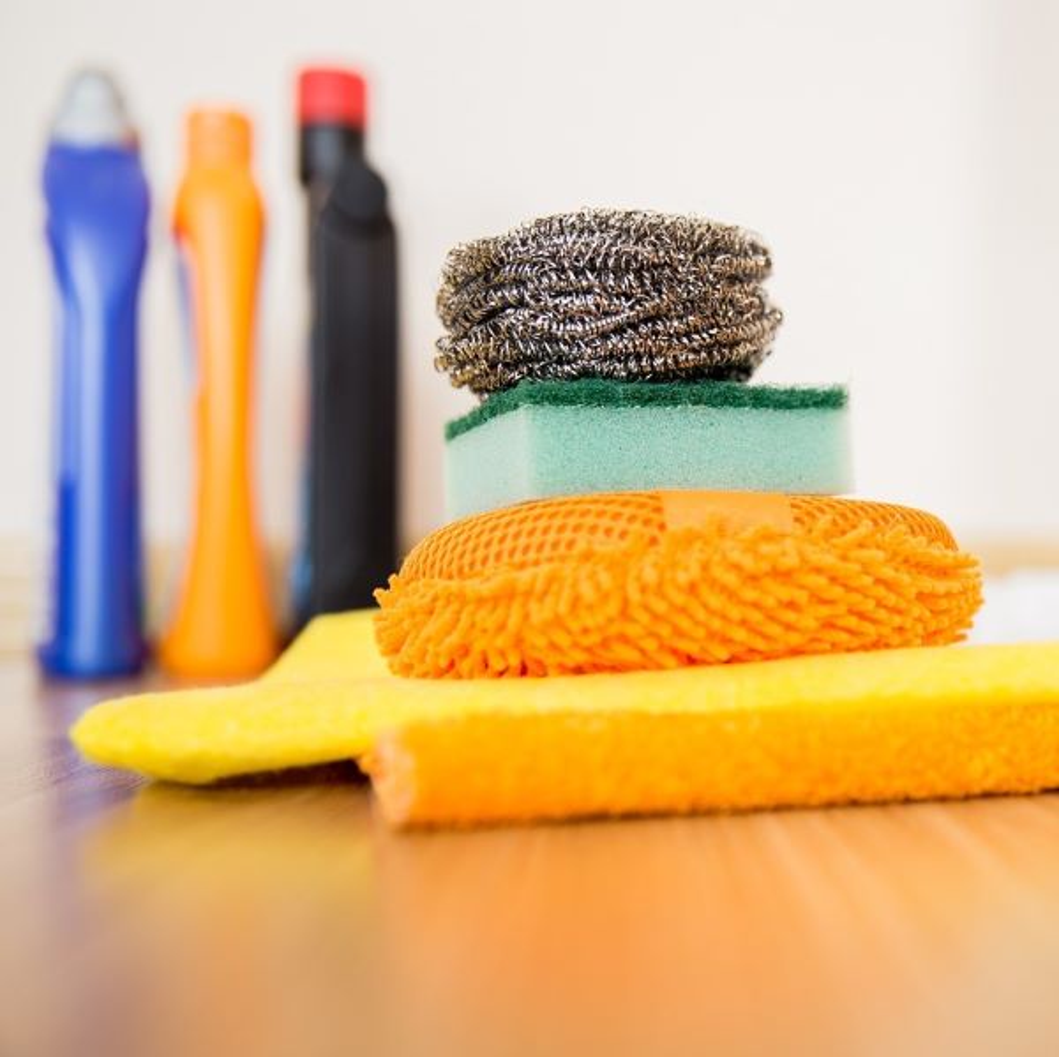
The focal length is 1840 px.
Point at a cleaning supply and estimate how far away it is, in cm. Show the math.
Location: (97, 383)
Endpoints: (92, 71), (97, 674)
Span in pixels = √((97 - 92)² + (674 - 71)²) = 603 px
Physical span ≈ 25.6 cm
Distance from the camera = focal length · physical span / span in pixels = 1840 · 25.6 / 603 = 78.1 cm
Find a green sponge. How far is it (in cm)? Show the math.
Location: (646, 442)
Endpoints: (445, 449), (844, 431)
Span in pixels = √((844 - 445)² + (449 - 431)²) = 399 px
Physical span ≈ 10.7 cm
Distance from the camera = focal length · physical span / span in pixels = 1840 · 10.7 / 399 = 49.3 cm
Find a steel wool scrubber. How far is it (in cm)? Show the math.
Location: (606, 302)
Endpoints: (440, 309), (765, 295)
Span in pixels = √((765 - 440)² + (309 - 295)²) = 325 px
Physical span ≈ 8.6 cm
Distance from the camera = focal length · physical span / span in pixels = 1840 · 8.6 / 325 = 48.7 cm
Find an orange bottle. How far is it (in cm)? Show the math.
Location: (223, 412)
Endpoints: (217, 110), (223, 676)
Span in pixels = √((223 - 217)² + (676 - 110)²) = 566 px
Physical span ≈ 24.6 cm
Distance from the camera = focal length · physical span / span in pixels = 1840 · 24.6 / 566 = 80.0 cm
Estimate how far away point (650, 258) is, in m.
0.483
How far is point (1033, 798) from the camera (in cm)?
43.2
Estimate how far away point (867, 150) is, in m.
0.864
